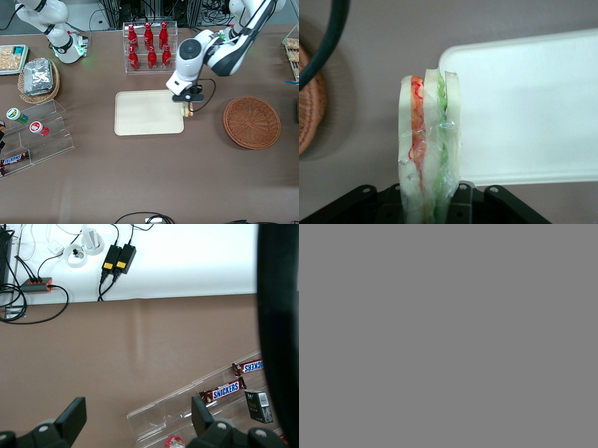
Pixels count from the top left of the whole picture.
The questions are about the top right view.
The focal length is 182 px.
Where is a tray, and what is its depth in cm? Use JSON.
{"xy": [523, 112], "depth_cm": 32.8}
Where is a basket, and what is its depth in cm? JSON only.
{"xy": [311, 117], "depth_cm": 30.4}
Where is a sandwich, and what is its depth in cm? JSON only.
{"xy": [429, 144], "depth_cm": 11.8}
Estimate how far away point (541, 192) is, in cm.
36.1
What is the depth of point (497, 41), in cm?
31.0
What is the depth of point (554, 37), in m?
0.300
